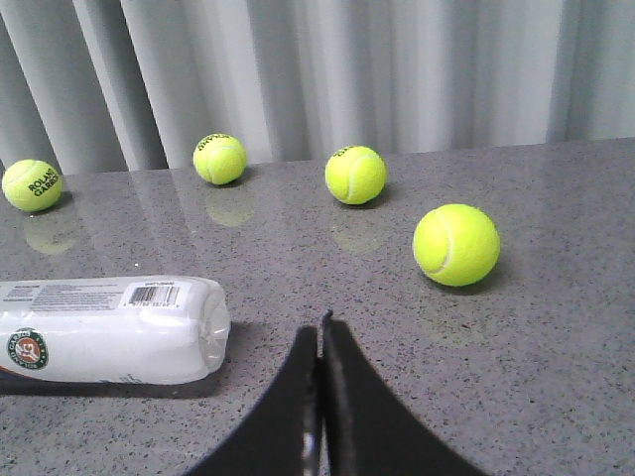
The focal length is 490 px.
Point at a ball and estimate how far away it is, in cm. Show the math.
Position in the image: (454, 242)
Opposite edges: (413, 245), (499, 245)
Span in pixels = 499 - 413 = 86 px
Physical span ≈ 6.5 cm
Depth = focal length × physical span / span in pixels = 490 × 6.5 / 86 = 37.0 cm
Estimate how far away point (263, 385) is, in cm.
33.5
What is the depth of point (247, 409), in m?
0.319
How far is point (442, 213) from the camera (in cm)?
38.5
